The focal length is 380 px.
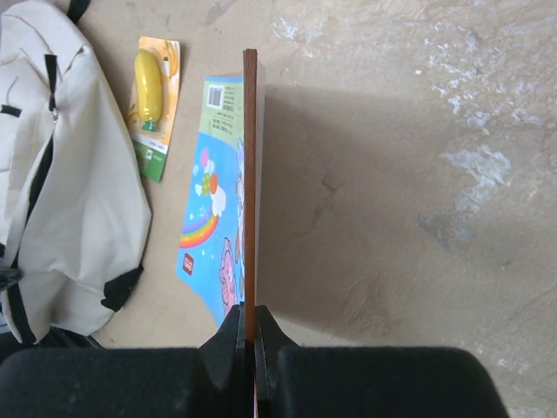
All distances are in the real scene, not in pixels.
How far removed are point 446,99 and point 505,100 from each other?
0.03 meters

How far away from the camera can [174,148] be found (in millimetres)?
347

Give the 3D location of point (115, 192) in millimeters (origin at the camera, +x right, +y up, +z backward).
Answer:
(-158, 16, -355)

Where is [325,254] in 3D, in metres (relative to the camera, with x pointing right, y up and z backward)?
(0.031, -0.031, -0.257)

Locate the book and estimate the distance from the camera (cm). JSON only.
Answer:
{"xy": [216, 218], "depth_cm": 30.2}

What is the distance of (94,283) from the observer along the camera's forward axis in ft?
1.21

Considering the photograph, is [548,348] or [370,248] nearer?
[548,348]

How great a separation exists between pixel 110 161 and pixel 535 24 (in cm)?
32.9

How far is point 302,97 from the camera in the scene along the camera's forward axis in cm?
26.2

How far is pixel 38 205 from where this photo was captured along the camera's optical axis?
0.30 metres

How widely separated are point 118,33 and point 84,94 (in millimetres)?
99

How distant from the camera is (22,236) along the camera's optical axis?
0.30 metres

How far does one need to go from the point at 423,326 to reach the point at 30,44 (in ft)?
1.77

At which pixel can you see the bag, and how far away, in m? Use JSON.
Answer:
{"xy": [81, 192], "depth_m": 0.340}

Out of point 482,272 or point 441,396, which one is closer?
point 441,396

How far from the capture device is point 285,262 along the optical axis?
0.909 feet

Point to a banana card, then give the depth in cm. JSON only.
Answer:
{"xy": [151, 96], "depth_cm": 34.2}

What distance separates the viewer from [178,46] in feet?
1.09

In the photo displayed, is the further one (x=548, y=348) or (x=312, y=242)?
(x=312, y=242)

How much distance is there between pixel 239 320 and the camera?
0.11 m
